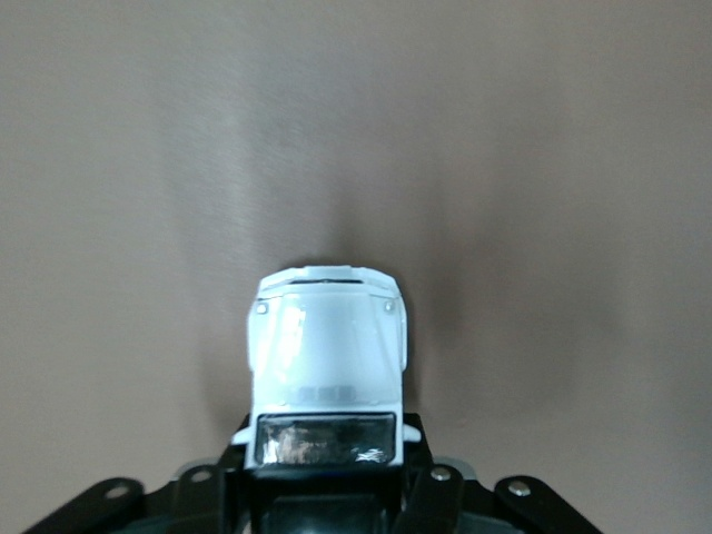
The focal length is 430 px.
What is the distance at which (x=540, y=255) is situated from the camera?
6.10 inches

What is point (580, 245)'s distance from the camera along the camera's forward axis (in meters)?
0.155

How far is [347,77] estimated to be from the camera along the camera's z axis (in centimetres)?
14.7

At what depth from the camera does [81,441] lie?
162 millimetres

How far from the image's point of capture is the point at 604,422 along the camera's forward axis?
0.535ft

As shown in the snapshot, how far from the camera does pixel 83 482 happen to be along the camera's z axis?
16.4 centimetres

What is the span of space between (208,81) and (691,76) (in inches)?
6.53

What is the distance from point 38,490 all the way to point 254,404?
10.7cm

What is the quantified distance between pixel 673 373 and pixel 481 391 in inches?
2.88

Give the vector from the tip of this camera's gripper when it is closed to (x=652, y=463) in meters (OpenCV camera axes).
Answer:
(0.124, 0.012, 0.001)

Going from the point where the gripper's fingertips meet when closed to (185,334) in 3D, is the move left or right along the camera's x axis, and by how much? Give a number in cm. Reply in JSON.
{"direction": "left", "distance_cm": 5.3}

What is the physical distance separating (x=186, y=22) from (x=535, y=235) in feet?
0.462

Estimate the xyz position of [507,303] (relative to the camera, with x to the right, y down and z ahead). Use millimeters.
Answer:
(54, 11, 157)

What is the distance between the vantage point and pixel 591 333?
0.520ft

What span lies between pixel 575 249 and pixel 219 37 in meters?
0.145

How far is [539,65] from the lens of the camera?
0.481ft

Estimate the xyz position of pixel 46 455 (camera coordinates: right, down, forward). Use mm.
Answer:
(-119, 70, 163)

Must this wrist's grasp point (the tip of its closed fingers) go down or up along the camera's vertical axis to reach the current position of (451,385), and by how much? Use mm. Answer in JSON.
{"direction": "up", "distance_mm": 20}

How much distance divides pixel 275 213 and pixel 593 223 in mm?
114

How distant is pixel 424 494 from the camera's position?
10.5cm

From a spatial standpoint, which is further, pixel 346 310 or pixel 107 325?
pixel 107 325

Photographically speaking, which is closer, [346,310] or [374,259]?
[346,310]

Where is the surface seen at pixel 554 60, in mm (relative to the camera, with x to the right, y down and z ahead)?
(67, -72, 147)

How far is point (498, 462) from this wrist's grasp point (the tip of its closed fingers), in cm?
6.5
